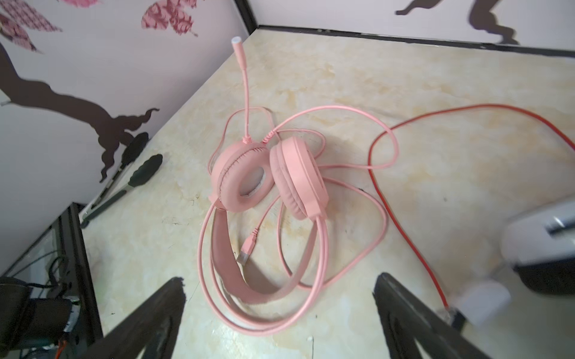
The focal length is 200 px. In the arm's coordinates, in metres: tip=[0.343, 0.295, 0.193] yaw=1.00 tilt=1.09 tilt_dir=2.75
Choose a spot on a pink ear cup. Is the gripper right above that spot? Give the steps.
Pink ear cup: at (242, 157)
Spot straight below the gripper: (326, 302)
Error right in the picture: about -0.076 m
Error up in the picture: about 0.152 m
Picture right, in the arm's axes = (cos(yaw), sin(yaw)) = (cos(1.00), sin(1.00)) = (0.540, 0.841)
Picture up, in the arm's axes = (-sin(yaw), cos(yaw)) = (-0.841, 0.540)
Move = error right * picture right + error up * picture up = -0.076 * (0.540, 0.841) + 0.152 * (-0.841, 0.540) = (-0.169, 0.018) m
New position = tip + move = (0.343, 0.295) + (-0.169, 0.018) = (0.174, 0.313) m
Length of the move = sqrt((-0.169)^2 + 0.018^2) = 0.170 m
Lined up (within 0.02 m)? 0.170 >= 0.02, so no
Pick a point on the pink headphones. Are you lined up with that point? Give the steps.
Pink headphones: at (288, 165)
Spot straight below the gripper: (326, 302)
Error right in the picture: about -0.013 m
Error up in the picture: about 0.121 m
Picture right, in the arm's axes = (cos(yaw), sin(yaw)) = (cos(1.00), sin(1.00)) = (0.540, 0.841)
Picture up, in the arm's axes = (-sin(yaw), cos(yaw)) = (-0.841, 0.540)
Move = error right * picture right + error up * picture up = -0.013 * (0.540, 0.841) + 0.121 * (-0.841, 0.540) = (-0.109, 0.054) m
New position = tip + move = (0.343, 0.295) + (-0.109, 0.054) = (0.234, 0.349) m
Length of the move = sqrt((-0.109)^2 + 0.054^2) = 0.122 m
Lined up (within 0.02 m)? 0.122 >= 0.02, so no
